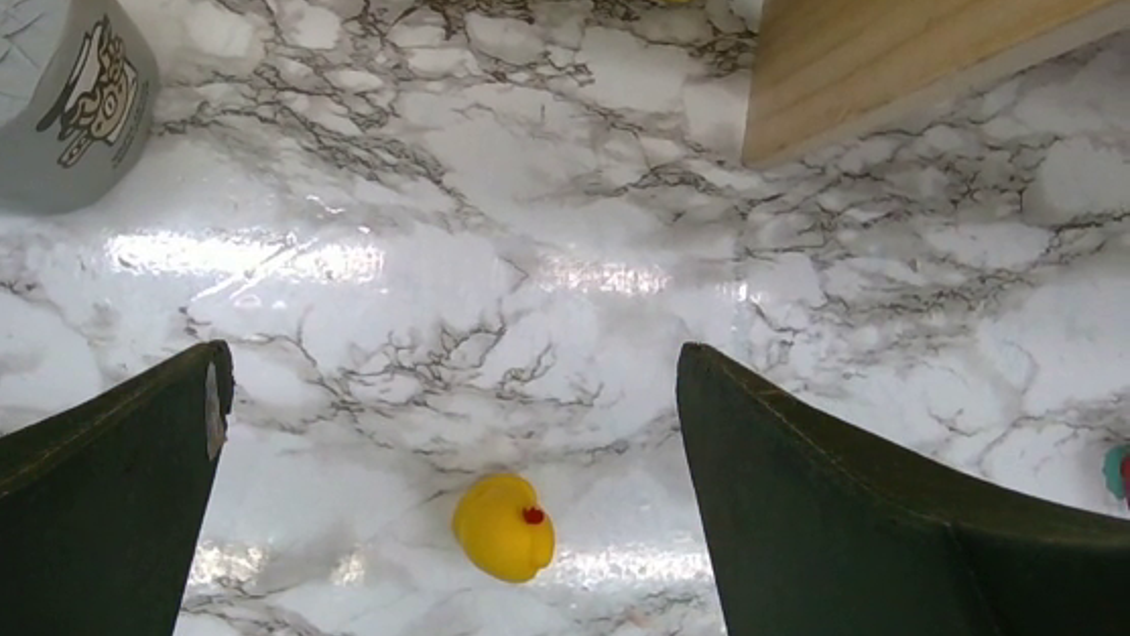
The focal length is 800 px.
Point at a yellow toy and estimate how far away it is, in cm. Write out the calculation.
Location: (505, 533)
Edges: (476, 485), (535, 573)
Apparent size = sqrt((535 - 476)^2 + (573 - 485)^2) = 106 px
Actual size ≈ 4.6 cm
Depth = focal length * actual size / apparent size = 800 * 4.6 / 106 = 34.7 cm
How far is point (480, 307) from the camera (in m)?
0.380
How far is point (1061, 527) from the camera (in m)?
0.065
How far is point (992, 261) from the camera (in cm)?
42.5
